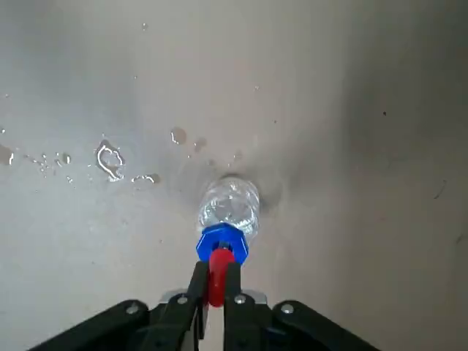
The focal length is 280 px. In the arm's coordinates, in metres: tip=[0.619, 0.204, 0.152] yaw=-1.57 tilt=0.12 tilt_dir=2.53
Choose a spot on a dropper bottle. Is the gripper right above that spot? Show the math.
Dropper bottle: pixel (229, 209)
Spot straight below the gripper: (225, 249)
Gap right in the picture ≈ -0.001 m
Gap up in the picture ≈ 0.013 m
Picture right, in the arm's axes = (cos(yaw), sin(yaw)) = (cos(-1.57), sin(-1.57)) = (0.001, -1.000)
Picture up, in the arm's axes = (-sin(yaw), cos(yaw)) = (1.000, 0.001)
Move = gap right · picture right + gap up · picture up = -0.001 · (0.001, -1.000) + 0.013 · (1.000, 0.001) = (0.013, 0.001) m
Goal = tip + move = (0.619, 0.204) + (0.013, 0.001) = (0.632, 0.205) m
Length of the move = √(0.013² + 0.001²) = 0.013 m
Lined up (within 0.02 m)? 0.013 < 0.02, so yes
